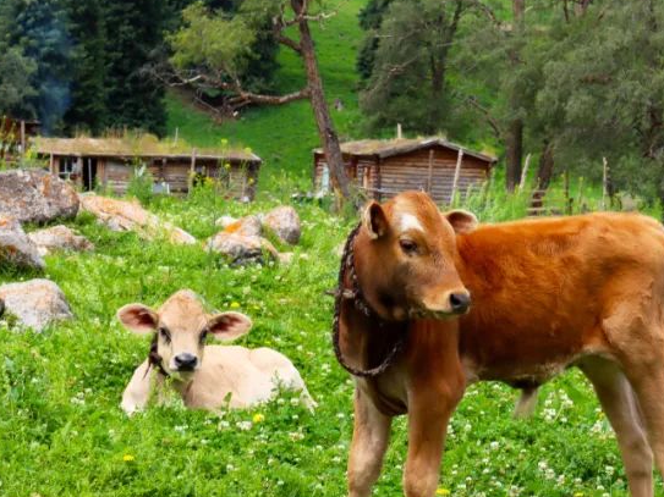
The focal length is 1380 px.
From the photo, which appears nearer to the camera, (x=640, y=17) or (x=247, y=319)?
(x=247, y=319)

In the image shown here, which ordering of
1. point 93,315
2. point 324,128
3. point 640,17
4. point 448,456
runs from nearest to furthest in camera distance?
point 448,456 < point 93,315 < point 324,128 < point 640,17

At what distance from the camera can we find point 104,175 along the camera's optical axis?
219 ft

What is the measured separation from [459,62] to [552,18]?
29.2 feet

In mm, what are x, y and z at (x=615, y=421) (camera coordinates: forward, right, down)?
(9457, 1951, 1194)

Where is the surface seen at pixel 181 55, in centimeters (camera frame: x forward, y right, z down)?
(6442, -697, -894)

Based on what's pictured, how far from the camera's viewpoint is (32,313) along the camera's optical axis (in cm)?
1537

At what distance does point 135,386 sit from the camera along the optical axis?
40.8 ft

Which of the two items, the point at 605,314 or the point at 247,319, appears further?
the point at 247,319

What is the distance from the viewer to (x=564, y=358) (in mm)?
9039

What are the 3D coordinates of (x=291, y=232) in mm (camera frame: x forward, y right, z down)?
(23687, -691, -270)

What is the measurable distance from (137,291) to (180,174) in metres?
49.4

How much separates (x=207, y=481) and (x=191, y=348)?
8.18ft

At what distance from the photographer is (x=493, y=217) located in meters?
24.2

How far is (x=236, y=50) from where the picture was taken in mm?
65309

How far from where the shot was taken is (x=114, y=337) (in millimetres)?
13970

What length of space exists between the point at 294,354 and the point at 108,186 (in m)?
22.3

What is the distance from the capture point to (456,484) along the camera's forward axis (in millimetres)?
10342

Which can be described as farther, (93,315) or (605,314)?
(93,315)

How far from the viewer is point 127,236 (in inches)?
893

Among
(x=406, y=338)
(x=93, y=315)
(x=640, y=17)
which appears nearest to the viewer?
(x=406, y=338)

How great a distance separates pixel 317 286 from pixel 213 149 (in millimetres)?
48194

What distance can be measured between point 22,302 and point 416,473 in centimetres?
816
